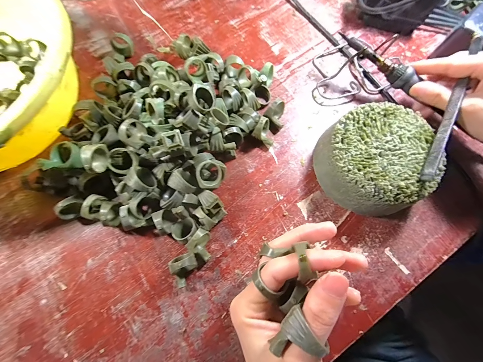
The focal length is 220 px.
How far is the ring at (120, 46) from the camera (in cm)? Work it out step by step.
Edges: (112, 38), (133, 52)
Actual span ≈ 3.2 cm
Apparent span = √((133 - 112)² + (52 - 38)²) = 25 px
Depth = focal length · actual span / apparent span = 220 · 3.2 / 25 = 28.2 cm
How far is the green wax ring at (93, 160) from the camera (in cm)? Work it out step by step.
Edges: (80, 159), (110, 159)
Actual span ≈ 2.5 cm
Apparent span = 110 - 80 = 30 px
Depth = focal length · actual span / apparent span = 220 · 2.5 / 30 = 18.3 cm
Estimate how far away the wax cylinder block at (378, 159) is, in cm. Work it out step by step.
Edges: (312, 158), (445, 159)
Actual span ≈ 13.3 cm
Apparent span = √((445 - 312)² + (159 - 158)²) = 133 px
Depth = focal length · actual span / apparent span = 220 · 13.3 / 133 = 22.0 cm
